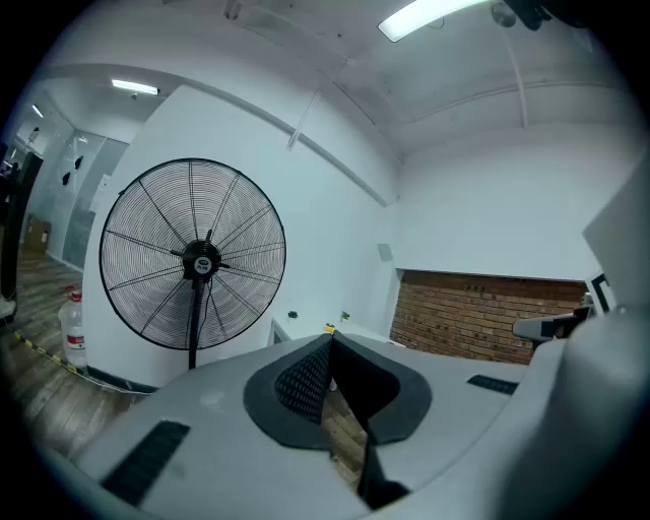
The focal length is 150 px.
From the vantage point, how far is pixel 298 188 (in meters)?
1.042

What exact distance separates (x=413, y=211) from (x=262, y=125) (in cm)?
164.0

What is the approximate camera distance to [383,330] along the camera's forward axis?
1494mm

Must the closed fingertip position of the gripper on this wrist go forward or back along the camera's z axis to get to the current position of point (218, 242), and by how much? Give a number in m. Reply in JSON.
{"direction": "forward", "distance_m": 0.432}

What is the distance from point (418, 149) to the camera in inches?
63.86

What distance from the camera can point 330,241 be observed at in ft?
4.063

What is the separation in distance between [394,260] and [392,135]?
1.618 metres

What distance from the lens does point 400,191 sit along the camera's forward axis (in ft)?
5.626

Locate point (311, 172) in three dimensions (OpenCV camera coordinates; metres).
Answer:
(-0.120, -0.695, 1.093)

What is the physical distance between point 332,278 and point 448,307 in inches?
43.94

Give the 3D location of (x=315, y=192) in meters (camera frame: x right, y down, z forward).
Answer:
(-0.088, -0.534, 1.127)

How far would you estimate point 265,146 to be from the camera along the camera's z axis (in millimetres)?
868

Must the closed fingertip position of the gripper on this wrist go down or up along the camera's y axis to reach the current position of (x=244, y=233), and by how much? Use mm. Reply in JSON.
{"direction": "up", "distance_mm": 171}

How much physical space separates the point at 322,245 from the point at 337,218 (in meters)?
0.278

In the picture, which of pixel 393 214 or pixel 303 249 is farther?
pixel 393 214

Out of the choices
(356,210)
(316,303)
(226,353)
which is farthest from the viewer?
(356,210)

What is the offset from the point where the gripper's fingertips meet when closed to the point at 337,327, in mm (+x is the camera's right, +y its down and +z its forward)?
(77, 459, 1013)

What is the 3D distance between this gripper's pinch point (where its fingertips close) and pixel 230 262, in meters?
0.642

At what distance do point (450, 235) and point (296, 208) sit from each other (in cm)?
138.6

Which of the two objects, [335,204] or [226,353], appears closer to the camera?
[226,353]

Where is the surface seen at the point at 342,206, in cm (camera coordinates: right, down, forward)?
(14.1, -47.9, 129.7)

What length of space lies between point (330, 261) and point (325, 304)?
0.355 meters

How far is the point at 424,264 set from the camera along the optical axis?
133.0cm

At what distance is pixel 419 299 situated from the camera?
4.619ft

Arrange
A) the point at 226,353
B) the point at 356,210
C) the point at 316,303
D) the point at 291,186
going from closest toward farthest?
the point at 226,353, the point at 291,186, the point at 316,303, the point at 356,210

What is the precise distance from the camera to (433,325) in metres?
1.225
